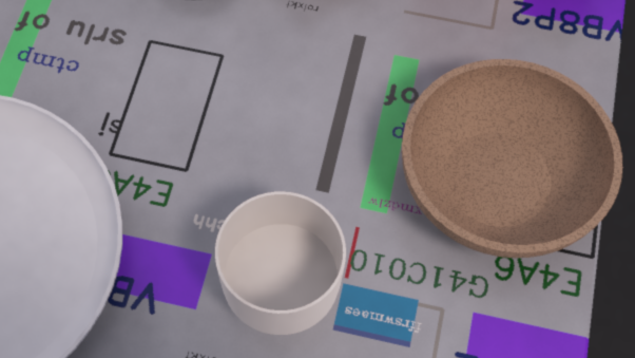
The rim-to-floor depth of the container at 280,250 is 4 cm.
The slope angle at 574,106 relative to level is 75°.
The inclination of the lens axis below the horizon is 63°.
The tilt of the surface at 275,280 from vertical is 90°.
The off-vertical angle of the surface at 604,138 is 9°.
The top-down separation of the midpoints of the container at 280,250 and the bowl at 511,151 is 15 cm.
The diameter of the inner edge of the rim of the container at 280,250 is 7 cm.
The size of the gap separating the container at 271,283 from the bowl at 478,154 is 5 cm.
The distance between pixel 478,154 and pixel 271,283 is 15 cm.
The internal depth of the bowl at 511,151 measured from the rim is 4 cm.
